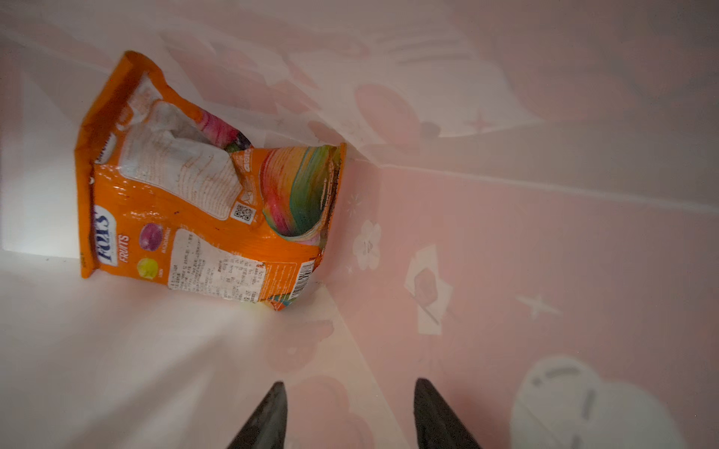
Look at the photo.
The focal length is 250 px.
Relative to the camera, the bag at (206,198) sits at a depth of 161 millimetres.
In camera coordinates, pixel (205,191) has a depth of 160 millimetres.
The scene depth at pixel (285,400) is 86 millimetres.
From the lens, pixel (250,167) is about 169 millimetres away.
